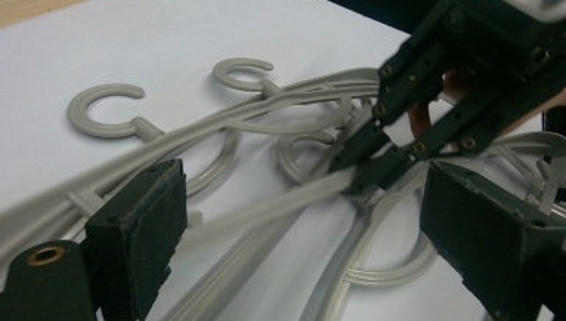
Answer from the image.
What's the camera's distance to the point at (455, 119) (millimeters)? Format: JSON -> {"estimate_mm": 160}
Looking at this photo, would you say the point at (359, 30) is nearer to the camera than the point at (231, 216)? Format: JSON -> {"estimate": false}
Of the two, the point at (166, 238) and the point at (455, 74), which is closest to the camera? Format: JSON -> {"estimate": "point at (166, 238)"}
